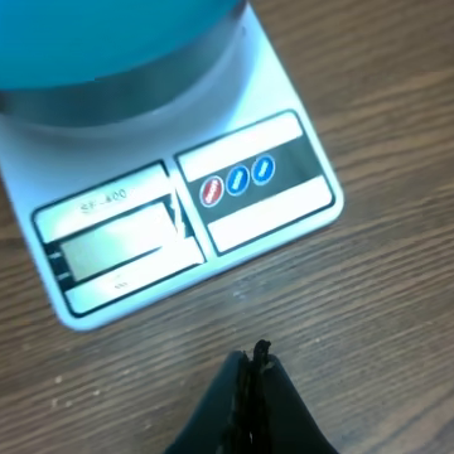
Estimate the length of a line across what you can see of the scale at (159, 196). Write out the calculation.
Physical size ~ 15.1 cm
Edge pixels: (20, 226), (303, 108)
Apparent size = sqrt((303 - 20)**2 + (226 - 108)**2) = 307 px
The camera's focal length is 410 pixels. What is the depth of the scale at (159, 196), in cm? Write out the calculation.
Distance = focal length * physical size / apparent size = 410 * 15.1 / 307 = 20.2 cm
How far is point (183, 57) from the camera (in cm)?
14.2
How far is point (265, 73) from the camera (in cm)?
21.7
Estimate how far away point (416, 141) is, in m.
0.240
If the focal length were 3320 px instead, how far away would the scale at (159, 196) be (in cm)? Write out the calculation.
Distance = focal length * physical size / apparent size = 3320 * 15.1 / 307 = 163.3 cm
